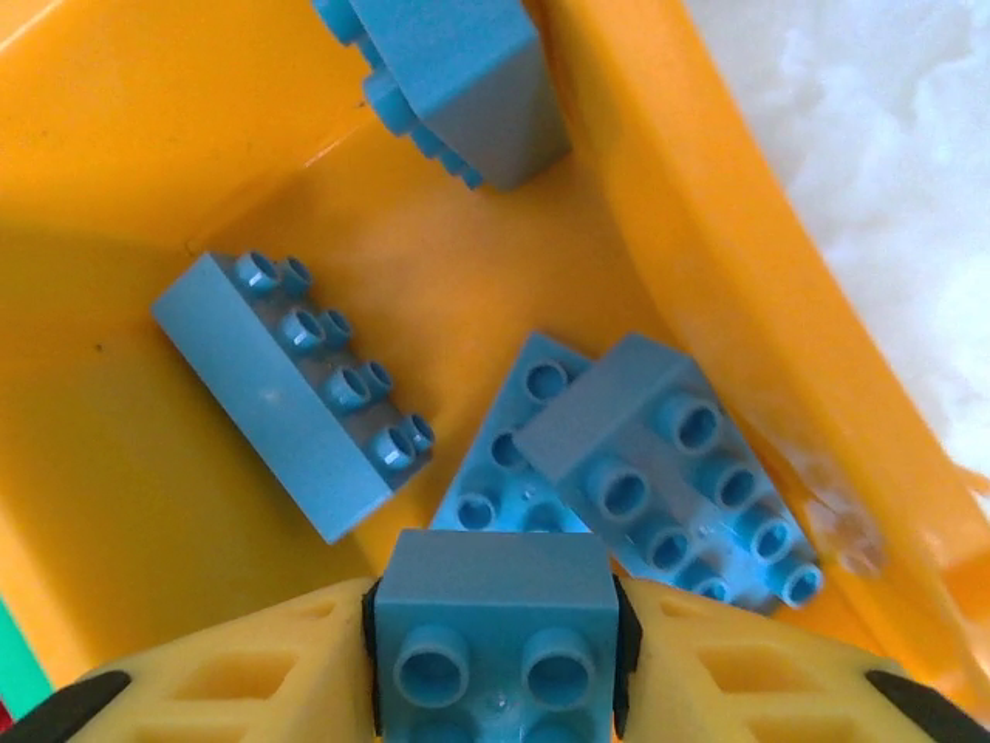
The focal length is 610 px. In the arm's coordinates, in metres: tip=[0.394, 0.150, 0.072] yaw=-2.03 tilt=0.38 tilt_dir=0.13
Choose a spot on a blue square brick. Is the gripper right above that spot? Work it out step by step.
Blue square brick: pixel (497, 626)
Where the gripper would land: (499, 608)
Error right in the image ~ 0.003 m
Error up in the image ~ 0.006 m, after correcting for the viewing angle (in raw pixels, the point is below the landing spot)
Image right, in the arm's axes = (cos(yaw), sin(yaw)) = (cos(-2.03), sin(-2.03)) = (-0.443, -0.896)
Image up, in the arm's axes = (-sin(yaw), cos(yaw)) = (0.896, -0.443)
Move = error right * image right + error up * image up = 0.003 * (-0.443, -0.896) + 0.006 * (0.896, -0.443) = (0.004, -0.005) m
New position = tip + move = (0.394, 0.150) + (0.004, -0.005) = (0.398, 0.145) m
Length of the move = sqrt(0.004**2 + (-0.005)**2) = 0.006 m
Lined up (within 0.02 m)? 0.006 < 0.02, so yes
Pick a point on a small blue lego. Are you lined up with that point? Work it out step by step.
Small blue lego: pixel (311, 406)
Where the gripper would land: (499, 608)
Error right in the image ~ -0.046 m
Error up in the image ~ 0.025 m
Image right, in the arm's axes = (cos(yaw), sin(yaw)) = (cos(-2.03), sin(-2.03)) = (-0.443, -0.896)
Image up, in the arm's axes = (-sin(yaw), cos(yaw)) = (0.896, -0.443)
Move = error right * image right + error up * image up = -0.046 * (-0.443, -0.896) + 0.025 * (0.896, -0.443) = (0.043, 0.030) m
New position = tip + move = (0.394, 0.150) + (0.043, 0.030) = (0.437, 0.180) m
Length of the move = sqrt(0.043**2 + 0.030**2) = 0.052 m
Lined up (within 0.02 m)? 0.052 >= 0.02, so no
